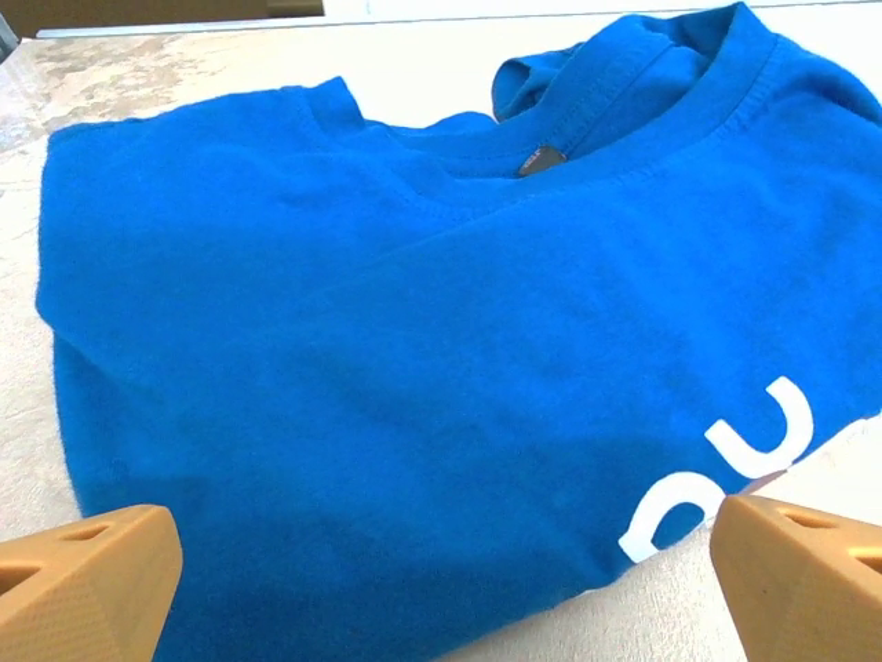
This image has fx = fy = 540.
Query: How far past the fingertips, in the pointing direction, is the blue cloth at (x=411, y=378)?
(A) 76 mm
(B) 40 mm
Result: (B) 40 mm
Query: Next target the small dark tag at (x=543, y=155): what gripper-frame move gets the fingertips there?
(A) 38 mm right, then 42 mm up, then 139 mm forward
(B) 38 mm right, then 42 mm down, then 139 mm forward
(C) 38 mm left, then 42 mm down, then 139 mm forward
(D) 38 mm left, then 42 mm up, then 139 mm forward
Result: (A) 38 mm right, then 42 mm up, then 139 mm forward
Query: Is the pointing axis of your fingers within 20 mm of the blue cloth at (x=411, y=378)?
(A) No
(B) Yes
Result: (B) Yes
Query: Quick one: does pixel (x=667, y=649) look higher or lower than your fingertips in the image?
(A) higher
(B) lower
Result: (B) lower
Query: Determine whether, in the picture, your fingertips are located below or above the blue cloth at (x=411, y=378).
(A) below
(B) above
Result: (A) below
